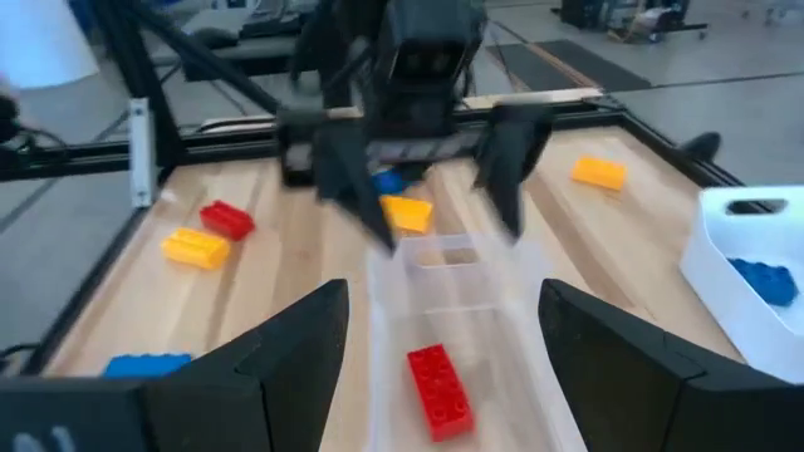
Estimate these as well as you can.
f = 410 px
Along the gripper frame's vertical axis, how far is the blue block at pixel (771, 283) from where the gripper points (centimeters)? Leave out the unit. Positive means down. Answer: 11.9
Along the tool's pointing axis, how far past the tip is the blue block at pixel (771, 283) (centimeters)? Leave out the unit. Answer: 22.4
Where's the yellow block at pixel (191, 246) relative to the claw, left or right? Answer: left
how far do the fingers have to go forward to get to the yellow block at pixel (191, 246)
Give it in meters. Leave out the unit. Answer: 0.308
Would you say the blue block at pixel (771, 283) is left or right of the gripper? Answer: right
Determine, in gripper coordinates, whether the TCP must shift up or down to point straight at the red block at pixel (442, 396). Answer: down
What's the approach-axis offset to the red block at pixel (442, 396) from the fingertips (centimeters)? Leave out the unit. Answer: 13.2
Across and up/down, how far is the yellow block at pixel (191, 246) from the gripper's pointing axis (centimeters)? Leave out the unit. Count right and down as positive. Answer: (-24.7, 12.0)
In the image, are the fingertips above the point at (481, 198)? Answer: no
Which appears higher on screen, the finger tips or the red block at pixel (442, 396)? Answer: the finger tips
